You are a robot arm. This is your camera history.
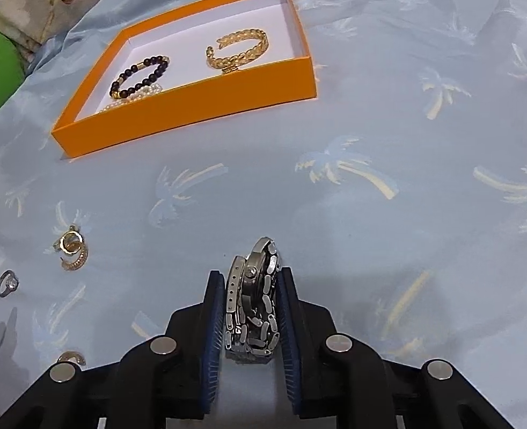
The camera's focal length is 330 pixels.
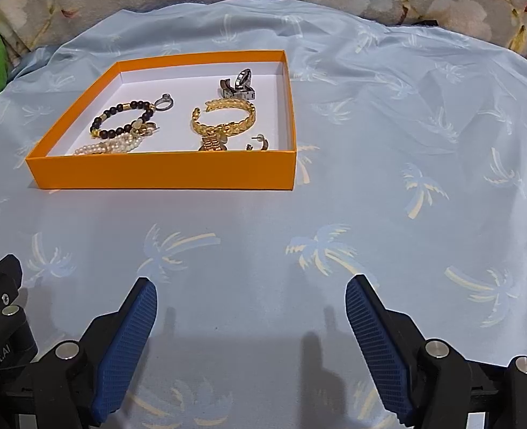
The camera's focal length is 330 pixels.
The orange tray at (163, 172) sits 21.5 centimetres from the camera.
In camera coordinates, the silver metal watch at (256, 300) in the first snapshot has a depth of 11.4 centimetres.
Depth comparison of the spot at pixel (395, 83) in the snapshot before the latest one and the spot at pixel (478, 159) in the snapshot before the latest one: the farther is the spot at pixel (395, 83) in the snapshot before the latest one.
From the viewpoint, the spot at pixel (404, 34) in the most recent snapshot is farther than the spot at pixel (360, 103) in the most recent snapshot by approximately 7.2 centimetres.
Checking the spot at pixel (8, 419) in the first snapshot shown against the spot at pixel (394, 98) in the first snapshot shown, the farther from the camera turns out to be the spot at pixel (394, 98) in the first snapshot shown.
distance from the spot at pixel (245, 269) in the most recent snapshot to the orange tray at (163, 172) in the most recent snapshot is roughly 8.9 centimetres
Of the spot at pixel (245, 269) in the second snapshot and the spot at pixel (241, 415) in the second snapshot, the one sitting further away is the spot at pixel (245, 269) in the second snapshot.
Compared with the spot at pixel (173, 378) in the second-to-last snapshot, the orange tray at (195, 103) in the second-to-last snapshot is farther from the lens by 13.8 centimetres.
